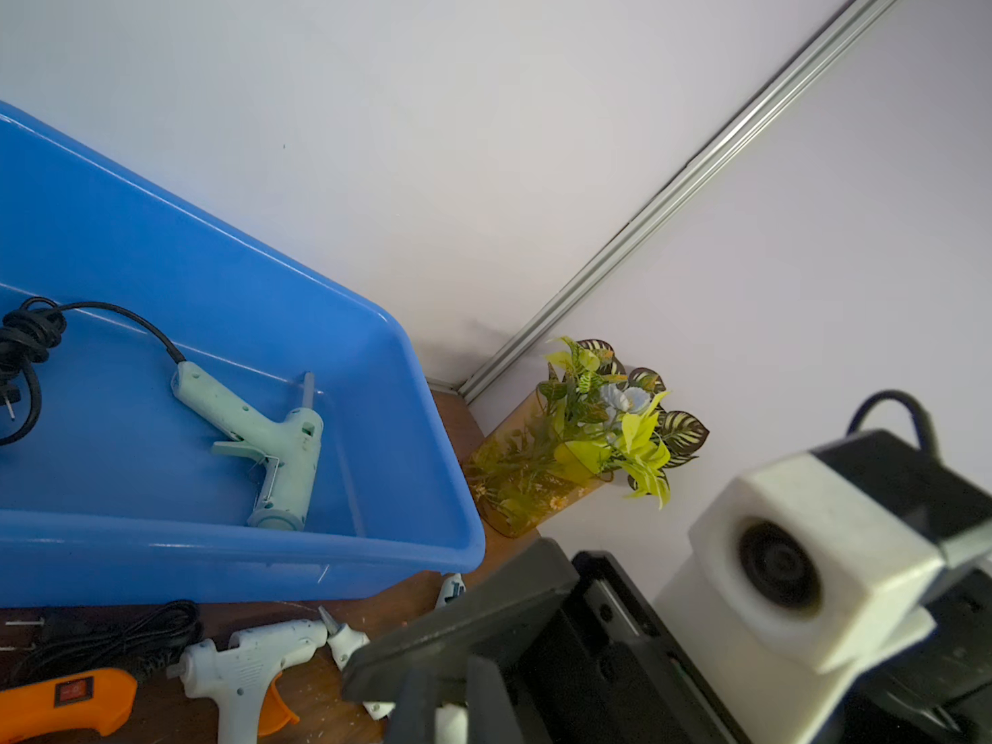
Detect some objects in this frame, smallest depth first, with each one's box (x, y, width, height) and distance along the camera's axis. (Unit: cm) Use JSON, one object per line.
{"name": "light green glue gun", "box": [172, 361, 151, 170], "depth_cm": 40.5}
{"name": "artificial green plant", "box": [465, 338, 243, 185], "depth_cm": 55.3}
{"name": "yellow glass vase", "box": [462, 391, 145, 147], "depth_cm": 64.2}

